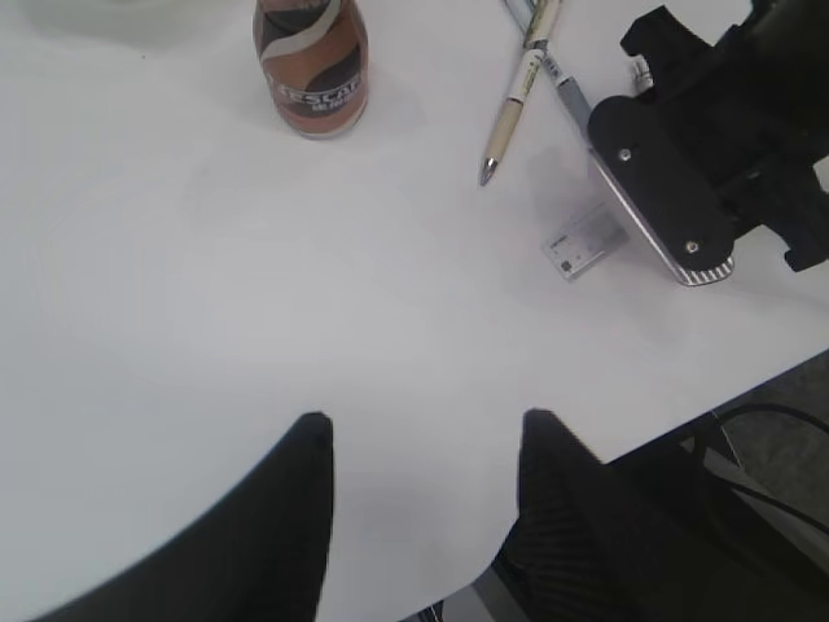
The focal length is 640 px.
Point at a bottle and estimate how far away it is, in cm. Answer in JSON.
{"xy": [312, 42], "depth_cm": 29.6}
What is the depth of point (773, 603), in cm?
6.6
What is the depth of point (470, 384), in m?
0.386
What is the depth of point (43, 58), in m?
0.392
